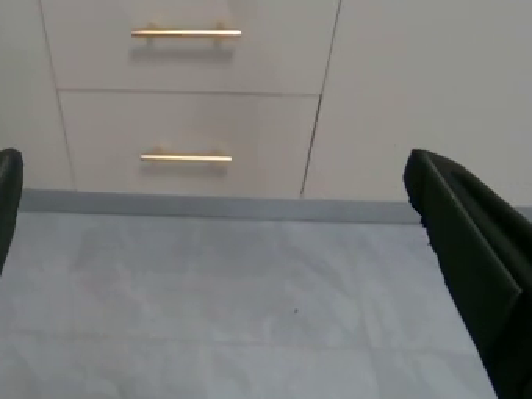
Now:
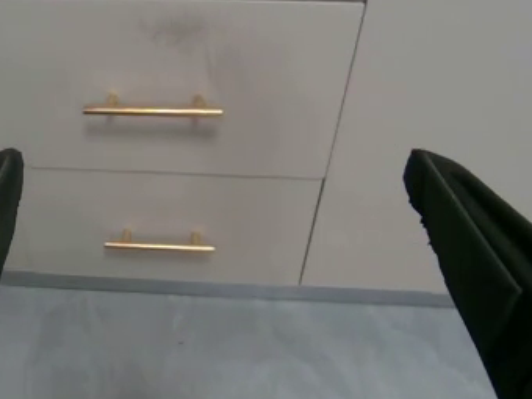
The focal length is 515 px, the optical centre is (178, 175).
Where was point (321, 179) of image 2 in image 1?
[318, 95]
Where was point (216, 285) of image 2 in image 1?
[230, 206]
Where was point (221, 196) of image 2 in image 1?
[237, 112]
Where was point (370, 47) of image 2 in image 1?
out of view
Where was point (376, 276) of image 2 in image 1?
[364, 186]
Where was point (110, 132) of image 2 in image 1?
[149, 56]
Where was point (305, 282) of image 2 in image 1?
[306, 193]
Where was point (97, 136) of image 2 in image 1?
[139, 60]
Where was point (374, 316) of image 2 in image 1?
[364, 232]
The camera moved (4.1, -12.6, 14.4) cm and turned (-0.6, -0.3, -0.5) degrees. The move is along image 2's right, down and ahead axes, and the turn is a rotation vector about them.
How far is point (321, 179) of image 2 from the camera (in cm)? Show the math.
Match in image 1: (318, 95)
Lens distortion: small
Without the rotation = (318, 95) rotated by (0.6, 0.3, 0.5) degrees = (322, 91)
Parallax in y = 91 − 179 = -88 px
Pixels from centre = 91 − 175 = -84 px
Depth = (focal length × move down − pixels from centre × move ahead) ÷ parallax = (515 × (-12.6) − (-84) × 14.4) ÷ (-88) = (-6489 − (-1209.6)) ÷ (-88) = -5279.4 ÷ (-88) = 60.0 cm
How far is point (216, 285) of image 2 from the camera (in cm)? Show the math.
Match in image 1: (230, 206)
Lens distortion: small
Without the rotation = (230, 206) rotated by (0.6, 0.3, 0.5) degrees = (232, 201)
Parallax in y = 201 − 285 = -84 px
Pixels from centre = 201 − 175 = 26 px
Depth = (focal length × move down − pixels from centre × move ahead) ÷ parallax = (515 × (-12.6) − 26 × 14.4) ÷ (-84) = (-6489 − 374.4) ÷ (-84) = -6863.4 ÷ (-84) = 81.7 cm
